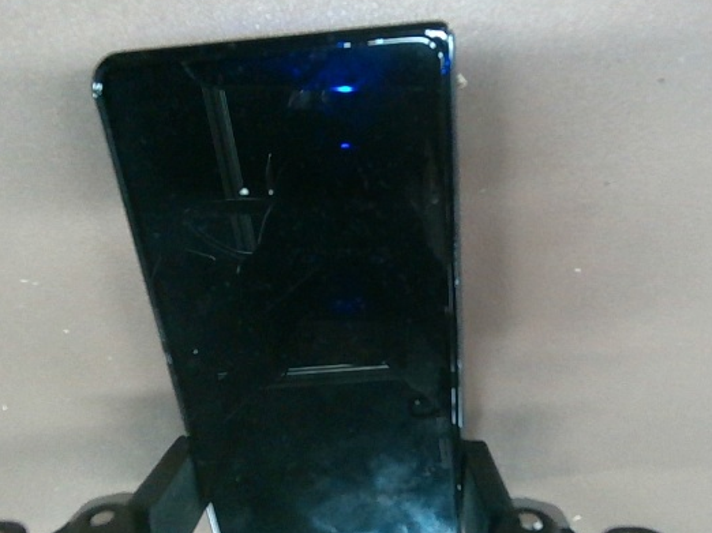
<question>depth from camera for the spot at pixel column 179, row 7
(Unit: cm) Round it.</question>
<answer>11 cm</answer>
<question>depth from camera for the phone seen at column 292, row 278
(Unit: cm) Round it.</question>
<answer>12 cm</answer>
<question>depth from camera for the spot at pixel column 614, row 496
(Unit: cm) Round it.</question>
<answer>16 cm</answer>
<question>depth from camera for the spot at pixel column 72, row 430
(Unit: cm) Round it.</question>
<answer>15 cm</answer>
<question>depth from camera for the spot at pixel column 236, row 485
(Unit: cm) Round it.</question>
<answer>14 cm</answer>
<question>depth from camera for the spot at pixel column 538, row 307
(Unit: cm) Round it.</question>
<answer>13 cm</answer>
